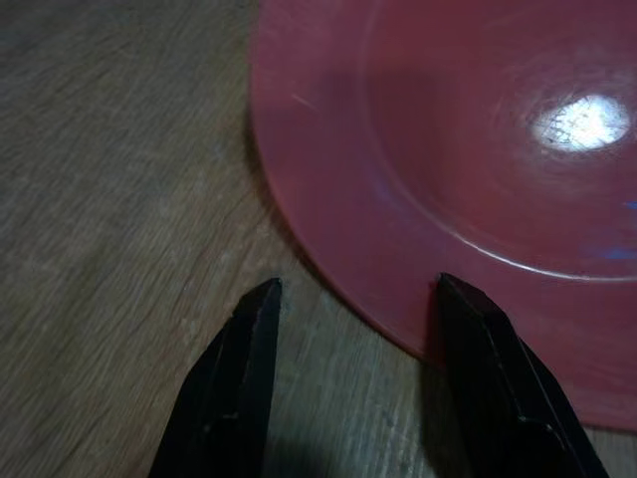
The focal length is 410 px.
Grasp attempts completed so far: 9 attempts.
As seen in the photo, which lies farther from the camera: the pink plate at (469, 149) or point (492, 389)?
pink plate at (469, 149)
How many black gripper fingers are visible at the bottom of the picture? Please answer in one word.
Two
So how far away from us is point (572, 337) in this picture? (Unit: centimetres) Just the number.
9.6
Work out which of point (521, 243) and point (261, 379) is closer to the camera.
point (261, 379)
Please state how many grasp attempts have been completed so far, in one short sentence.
A total of 9 attempts have been completed.
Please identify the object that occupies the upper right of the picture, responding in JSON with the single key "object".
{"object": "plate"}
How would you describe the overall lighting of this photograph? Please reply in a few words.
Dim, with one bright reflection.
